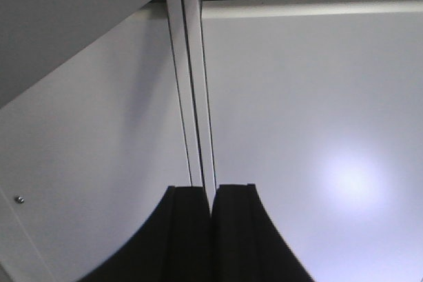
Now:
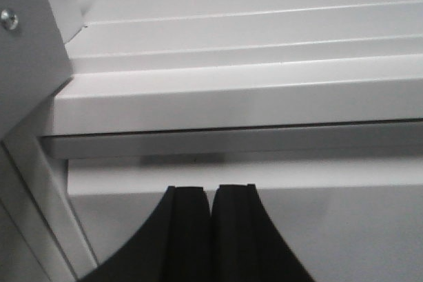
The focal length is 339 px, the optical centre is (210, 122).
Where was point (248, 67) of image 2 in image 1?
out of view
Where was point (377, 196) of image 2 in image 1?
[344, 14]
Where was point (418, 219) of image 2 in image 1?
[365, 29]
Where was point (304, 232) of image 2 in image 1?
[309, 38]
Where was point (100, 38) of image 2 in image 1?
out of view
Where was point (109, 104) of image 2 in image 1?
out of view
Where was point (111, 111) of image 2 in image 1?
out of view
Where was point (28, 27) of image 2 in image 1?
out of view
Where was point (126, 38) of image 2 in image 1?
out of view
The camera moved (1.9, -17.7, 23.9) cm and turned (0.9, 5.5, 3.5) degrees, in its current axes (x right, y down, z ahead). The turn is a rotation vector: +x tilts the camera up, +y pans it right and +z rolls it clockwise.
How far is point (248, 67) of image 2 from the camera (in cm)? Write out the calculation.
Same point in image 1: out of view, so can't triangulate
Estimated depth ≈ 17.8 cm
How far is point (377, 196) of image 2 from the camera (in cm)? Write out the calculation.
Same point in image 1: (344, 14)
Lens distortion: small
Corrected for the turn = (344, 14) rotated by (-0.9, -5.5, -3.5) degrees = (301, 16)
Disparity in y = 16 - 196 = -180 px
Pixels from centre = 16 - 122 = -106 px
Depth = (focal length × move down - pixels from centre × move ahead) / disparity = (339 × (-17.7) - (-106) × 23.9) / (-180) = (-6000.3 - (-2533.4)) / (-180) = -3466.9 / (-180) = 19.3 cm
